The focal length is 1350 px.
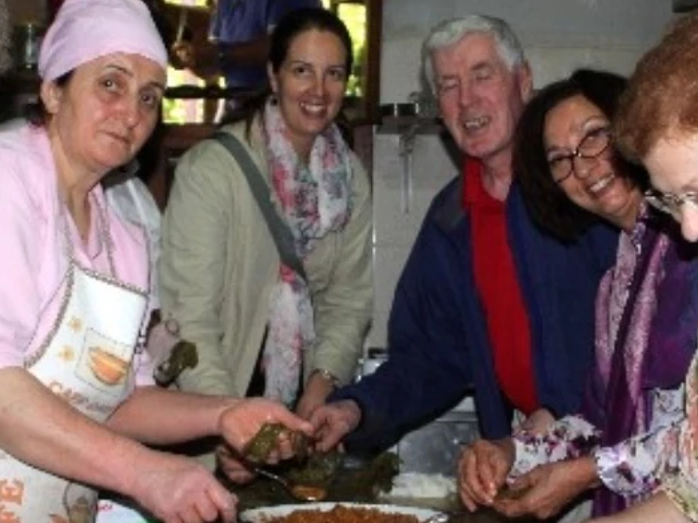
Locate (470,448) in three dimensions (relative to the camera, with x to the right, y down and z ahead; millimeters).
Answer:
(256, 396, 2847)

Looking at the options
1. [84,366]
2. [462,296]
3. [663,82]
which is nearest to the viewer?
[663,82]

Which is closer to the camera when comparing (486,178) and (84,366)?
(84,366)

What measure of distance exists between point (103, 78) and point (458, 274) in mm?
1416

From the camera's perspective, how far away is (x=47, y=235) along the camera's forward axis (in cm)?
237

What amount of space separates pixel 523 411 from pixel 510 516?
88 centimetres

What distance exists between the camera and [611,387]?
9.33ft

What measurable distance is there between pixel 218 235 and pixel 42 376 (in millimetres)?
1598

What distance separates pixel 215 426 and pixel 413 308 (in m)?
1.22

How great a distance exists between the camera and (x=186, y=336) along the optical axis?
3773 millimetres

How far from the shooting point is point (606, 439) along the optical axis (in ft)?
9.39

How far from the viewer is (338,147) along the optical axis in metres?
4.32

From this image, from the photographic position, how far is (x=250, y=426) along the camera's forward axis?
2.67 m

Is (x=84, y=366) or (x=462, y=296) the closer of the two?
(x=84, y=366)

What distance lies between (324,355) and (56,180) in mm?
1823

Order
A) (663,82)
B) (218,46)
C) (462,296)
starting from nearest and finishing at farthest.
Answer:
(663,82) → (462,296) → (218,46)

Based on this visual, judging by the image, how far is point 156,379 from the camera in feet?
11.2

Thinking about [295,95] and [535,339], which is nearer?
[535,339]

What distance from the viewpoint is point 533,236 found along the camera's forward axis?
3.38m

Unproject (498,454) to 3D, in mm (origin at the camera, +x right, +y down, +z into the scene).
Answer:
(308, 398, 2788)

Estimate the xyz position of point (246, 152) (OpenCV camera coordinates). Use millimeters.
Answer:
(-307, -323, 4042)

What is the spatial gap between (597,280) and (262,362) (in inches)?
48.2

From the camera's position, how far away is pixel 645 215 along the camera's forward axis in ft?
9.25
